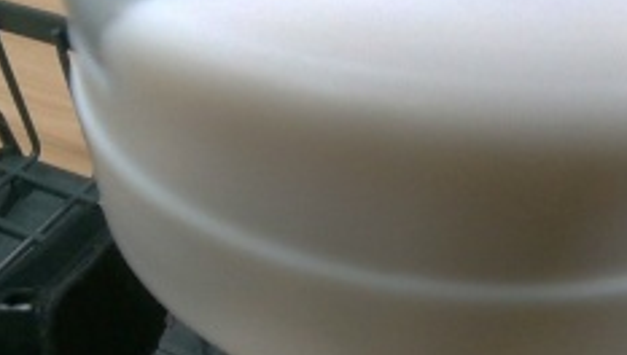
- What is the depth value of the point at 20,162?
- About 21.9 cm.
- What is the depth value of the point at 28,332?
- About 6.3 cm.
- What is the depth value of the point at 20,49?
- About 35.8 cm.
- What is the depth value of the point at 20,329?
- About 6.3 cm.
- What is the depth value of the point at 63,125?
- About 30.4 cm.
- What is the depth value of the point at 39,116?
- About 30.8 cm.
